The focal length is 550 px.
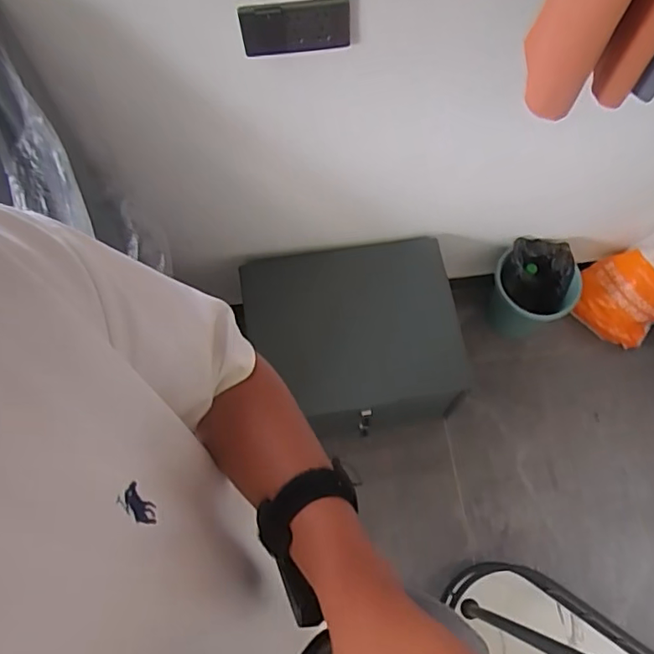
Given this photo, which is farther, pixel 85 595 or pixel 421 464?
pixel 421 464

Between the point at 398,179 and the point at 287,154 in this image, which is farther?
the point at 398,179

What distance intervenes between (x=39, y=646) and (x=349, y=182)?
1064 millimetres

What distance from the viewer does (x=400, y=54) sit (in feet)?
2.853

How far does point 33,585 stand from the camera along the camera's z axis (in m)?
0.212

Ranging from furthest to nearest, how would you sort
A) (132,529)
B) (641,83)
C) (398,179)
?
(398,179) > (641,83) > (132,529)

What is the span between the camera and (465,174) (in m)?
1.177

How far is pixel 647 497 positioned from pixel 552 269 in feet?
2.329

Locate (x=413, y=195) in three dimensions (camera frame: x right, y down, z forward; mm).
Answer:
(197, -295, 1231)

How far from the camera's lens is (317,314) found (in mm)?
1488

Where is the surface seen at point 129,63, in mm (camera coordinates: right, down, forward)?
(-288, -387, 832)

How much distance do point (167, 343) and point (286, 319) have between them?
1.158 meters

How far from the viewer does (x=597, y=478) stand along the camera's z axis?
4.946ft

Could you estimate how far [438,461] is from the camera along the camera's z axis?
5.223 feet

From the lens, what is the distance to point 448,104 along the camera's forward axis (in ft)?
3.304

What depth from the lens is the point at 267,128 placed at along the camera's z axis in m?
0.972

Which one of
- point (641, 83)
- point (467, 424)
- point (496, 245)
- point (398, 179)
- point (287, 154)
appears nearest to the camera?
point (641, 83)

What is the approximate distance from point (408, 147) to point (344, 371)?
68.0 cm

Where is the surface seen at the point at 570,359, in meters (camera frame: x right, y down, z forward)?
(0.738, 0.097, 1.623)

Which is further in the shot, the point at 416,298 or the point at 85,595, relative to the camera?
the point at 416,298

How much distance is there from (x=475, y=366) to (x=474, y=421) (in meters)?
0.170

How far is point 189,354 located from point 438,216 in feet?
3.470

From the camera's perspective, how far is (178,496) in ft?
1.061
